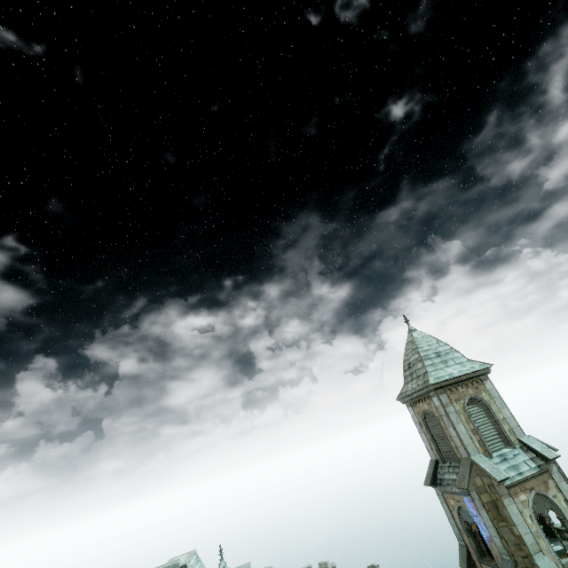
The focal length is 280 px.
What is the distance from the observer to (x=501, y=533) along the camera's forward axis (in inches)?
667

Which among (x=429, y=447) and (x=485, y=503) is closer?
(x=485, y=503)

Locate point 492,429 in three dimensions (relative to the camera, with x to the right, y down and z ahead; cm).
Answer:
(1472, 1033, 2009)

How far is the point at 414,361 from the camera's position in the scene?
79.5ft

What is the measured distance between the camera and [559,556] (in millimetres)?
17625

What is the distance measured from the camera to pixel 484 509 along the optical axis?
17.6m

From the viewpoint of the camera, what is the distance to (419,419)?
23.8 meters

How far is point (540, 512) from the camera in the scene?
56.0ft

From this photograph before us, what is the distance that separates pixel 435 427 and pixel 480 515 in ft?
17.8

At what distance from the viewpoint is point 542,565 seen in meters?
15.5

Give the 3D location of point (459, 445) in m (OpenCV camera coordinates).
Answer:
(12.18, 11.19, 19.73)

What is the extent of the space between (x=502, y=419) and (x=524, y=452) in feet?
6.91

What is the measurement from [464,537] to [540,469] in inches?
282

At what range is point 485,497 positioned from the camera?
1788 cm

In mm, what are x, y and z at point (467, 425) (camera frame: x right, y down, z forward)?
(12926, 9984, 20031)

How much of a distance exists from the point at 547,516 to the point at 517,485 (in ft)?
6.51

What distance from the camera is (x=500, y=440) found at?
19.7 metres

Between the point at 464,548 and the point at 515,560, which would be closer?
the point at 515,560

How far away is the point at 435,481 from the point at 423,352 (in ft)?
31.3

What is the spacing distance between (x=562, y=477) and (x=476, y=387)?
6.47 m

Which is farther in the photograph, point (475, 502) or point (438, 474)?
point (438, 474)
